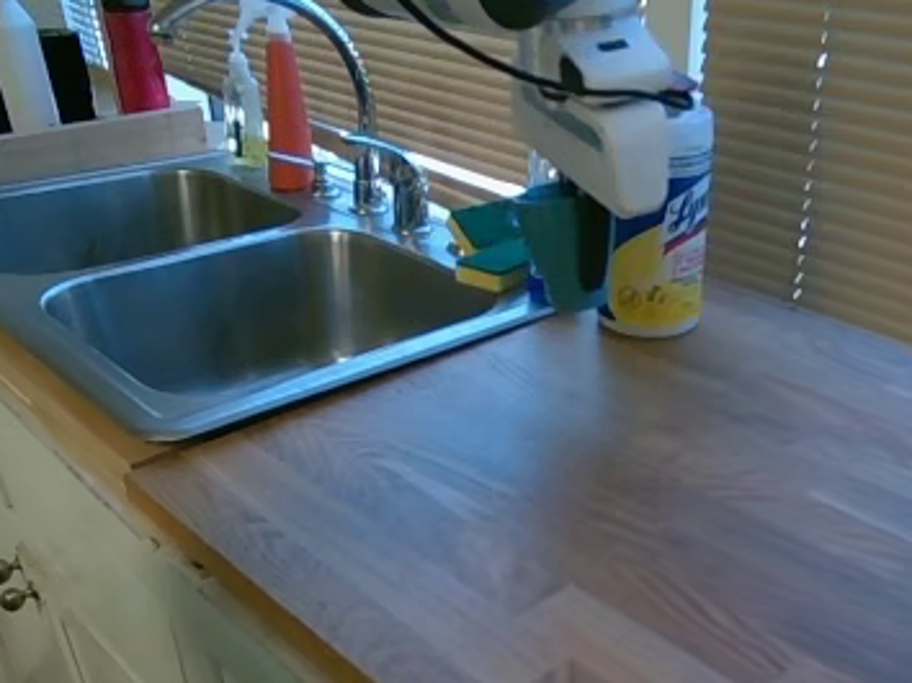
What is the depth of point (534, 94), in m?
0.798
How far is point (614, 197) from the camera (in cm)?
71.5
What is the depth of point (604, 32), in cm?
68.4
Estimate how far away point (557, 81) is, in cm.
69.7
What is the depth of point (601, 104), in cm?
66.9
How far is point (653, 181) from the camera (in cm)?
69.9
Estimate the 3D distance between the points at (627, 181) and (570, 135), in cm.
8.9
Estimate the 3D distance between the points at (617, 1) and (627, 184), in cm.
11.9
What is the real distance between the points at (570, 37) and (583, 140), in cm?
7.4
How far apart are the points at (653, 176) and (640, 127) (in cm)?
3.4
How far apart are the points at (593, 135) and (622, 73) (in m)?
0.064
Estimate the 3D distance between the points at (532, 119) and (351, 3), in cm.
18.5
